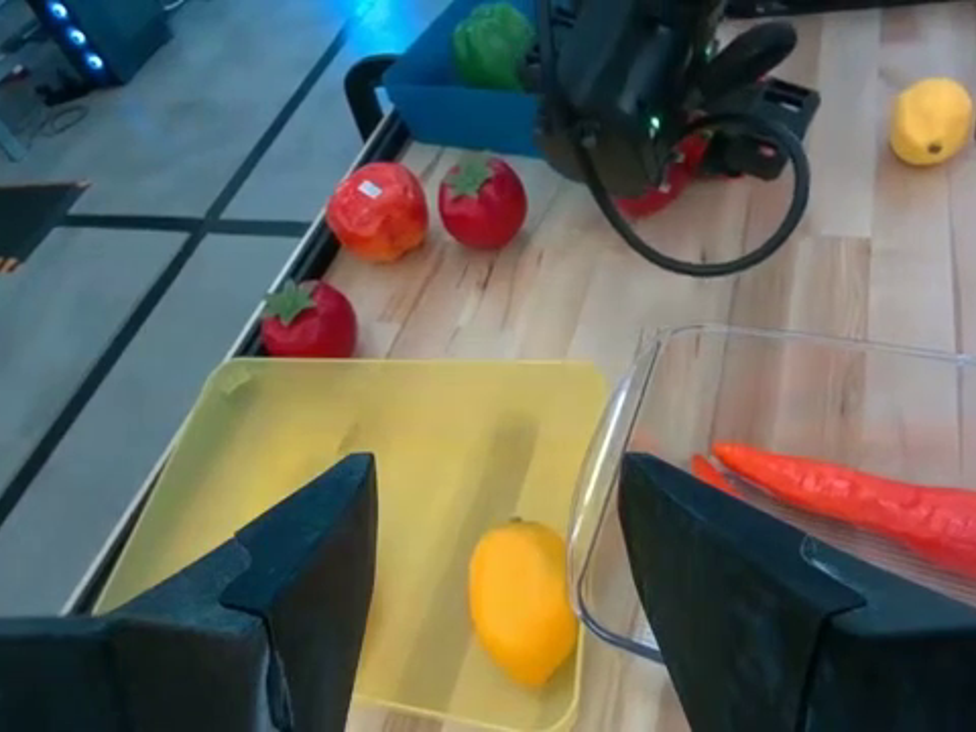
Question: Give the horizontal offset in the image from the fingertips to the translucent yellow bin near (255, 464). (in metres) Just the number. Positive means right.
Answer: -0.138

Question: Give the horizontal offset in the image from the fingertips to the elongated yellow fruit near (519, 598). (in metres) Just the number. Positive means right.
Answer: 0.027

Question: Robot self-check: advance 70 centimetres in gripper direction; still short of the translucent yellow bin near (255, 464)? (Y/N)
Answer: N.

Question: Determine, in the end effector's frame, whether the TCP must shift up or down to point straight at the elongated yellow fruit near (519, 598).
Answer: down

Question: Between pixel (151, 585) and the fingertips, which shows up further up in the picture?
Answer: The fingertips.

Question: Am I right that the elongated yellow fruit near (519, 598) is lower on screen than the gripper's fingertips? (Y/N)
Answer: Y.

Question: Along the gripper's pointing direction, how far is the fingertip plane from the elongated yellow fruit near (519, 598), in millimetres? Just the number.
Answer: 156

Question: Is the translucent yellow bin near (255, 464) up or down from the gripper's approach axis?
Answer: down

